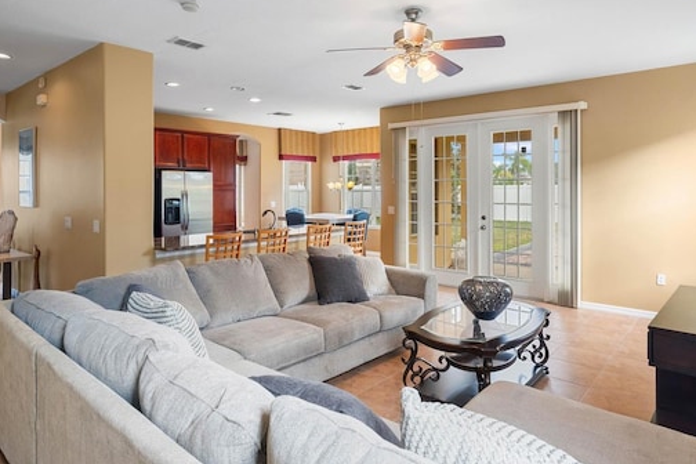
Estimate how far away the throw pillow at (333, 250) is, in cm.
395.5
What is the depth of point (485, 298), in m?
2.930
